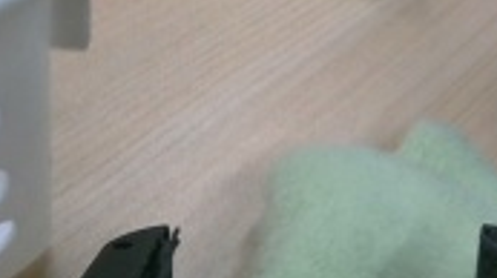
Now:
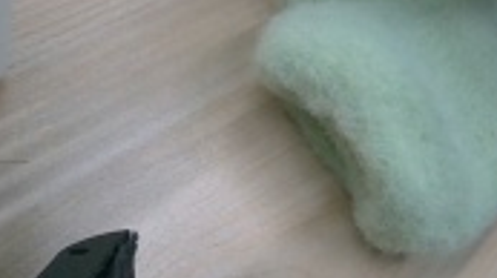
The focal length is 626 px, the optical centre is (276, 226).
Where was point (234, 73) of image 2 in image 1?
hidden
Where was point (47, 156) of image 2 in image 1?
out of view
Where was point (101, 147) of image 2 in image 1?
out of view
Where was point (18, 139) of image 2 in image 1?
out of view
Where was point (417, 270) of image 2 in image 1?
out of view
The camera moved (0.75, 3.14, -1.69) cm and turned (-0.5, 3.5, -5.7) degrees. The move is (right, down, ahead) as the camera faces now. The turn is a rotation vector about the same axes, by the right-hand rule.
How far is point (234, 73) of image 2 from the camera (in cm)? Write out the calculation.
Match in image 1: hidden, so can't triangulate
Estimated depth ≈ 16.4 cm
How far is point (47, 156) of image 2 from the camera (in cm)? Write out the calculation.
Match in image 1: out of view, so can't triangulate
Estimated depth ≈ 13.5 cm
